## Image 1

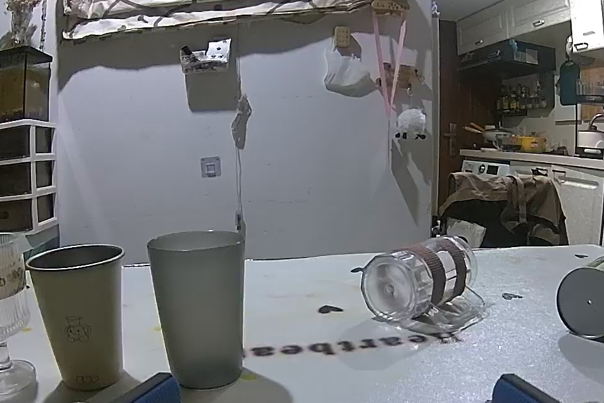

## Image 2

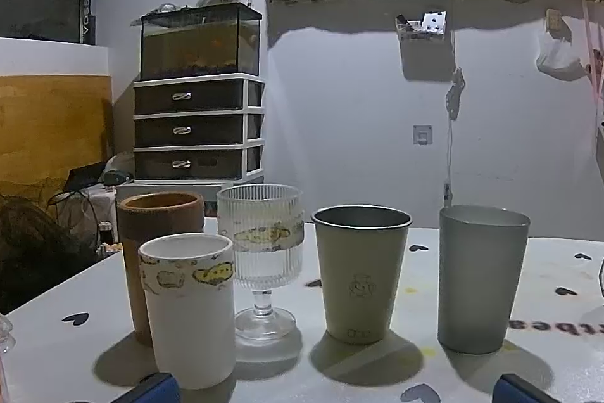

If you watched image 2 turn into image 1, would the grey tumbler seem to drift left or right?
left
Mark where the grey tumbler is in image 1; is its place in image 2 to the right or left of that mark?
right
